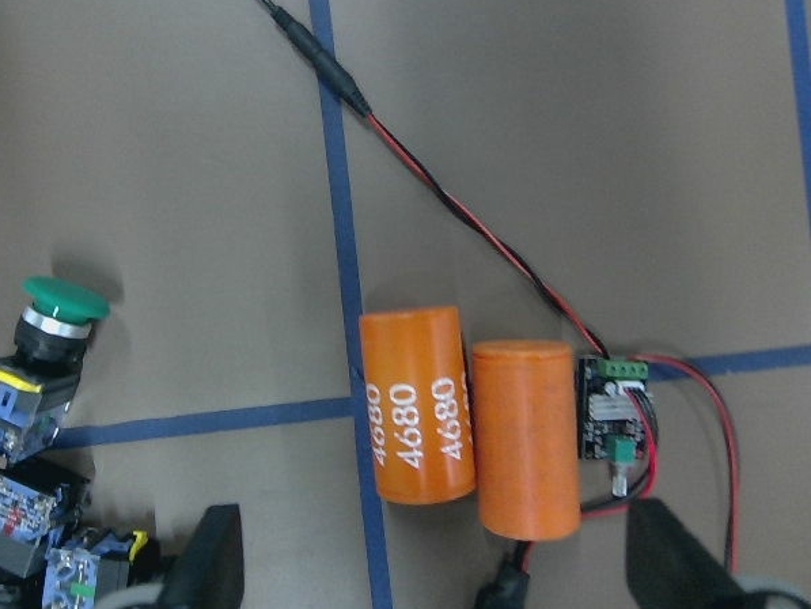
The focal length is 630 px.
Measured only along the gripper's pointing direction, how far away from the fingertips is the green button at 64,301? About 0.124 m.
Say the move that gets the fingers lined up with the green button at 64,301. 0.154 m left and 0.038 m up in the tool frame.
